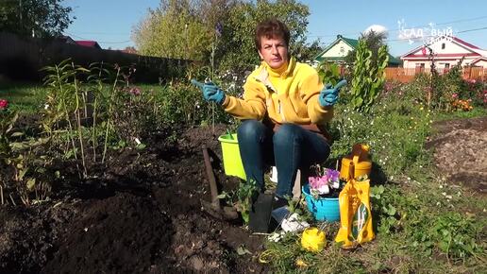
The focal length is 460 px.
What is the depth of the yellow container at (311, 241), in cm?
237.1
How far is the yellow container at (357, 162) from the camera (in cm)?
324.2
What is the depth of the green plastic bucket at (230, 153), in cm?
347.7
